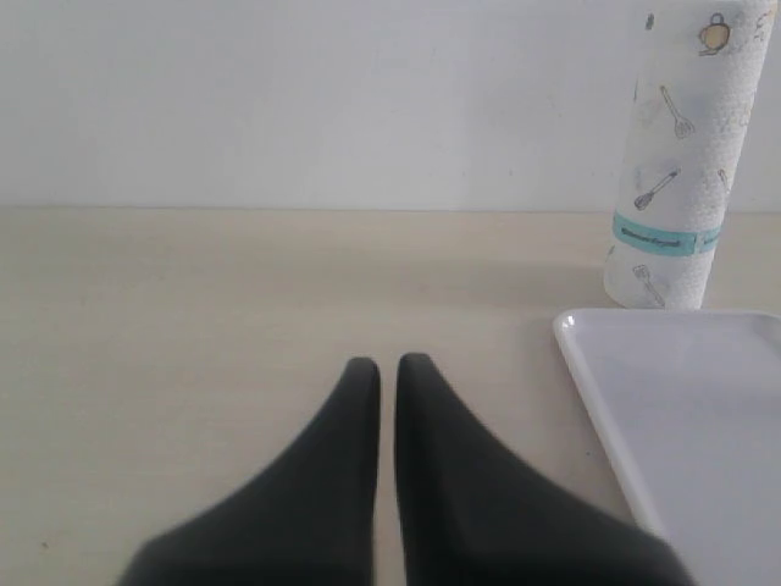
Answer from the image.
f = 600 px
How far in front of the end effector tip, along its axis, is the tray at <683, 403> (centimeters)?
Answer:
24.9
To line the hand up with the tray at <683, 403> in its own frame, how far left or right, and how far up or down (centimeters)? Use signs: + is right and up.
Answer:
19.7, -15.8
